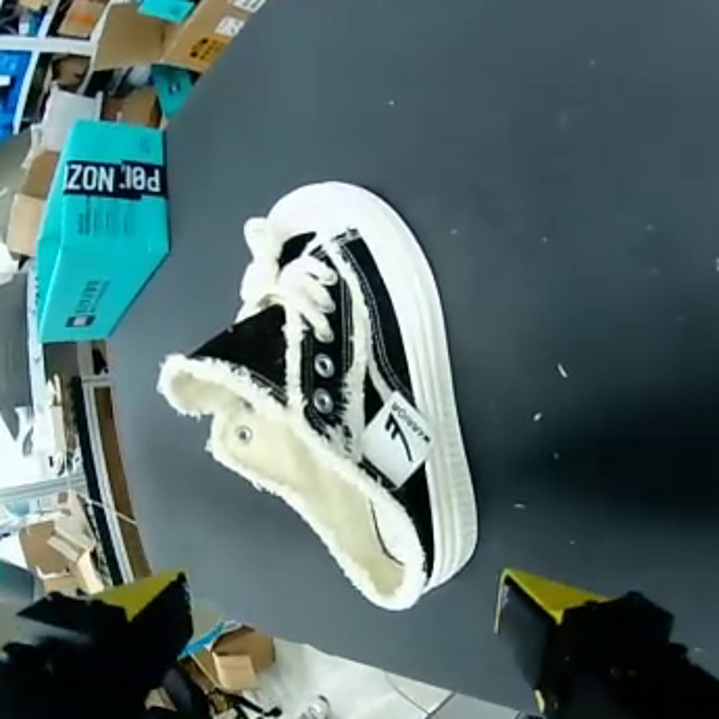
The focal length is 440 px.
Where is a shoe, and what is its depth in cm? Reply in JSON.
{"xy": [326, 388], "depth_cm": 19.9}
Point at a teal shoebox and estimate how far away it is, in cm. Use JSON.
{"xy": [105, 221], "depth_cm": 44.5}
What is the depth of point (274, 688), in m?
2.069
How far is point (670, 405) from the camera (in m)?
0.156
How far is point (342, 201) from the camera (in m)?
0.240
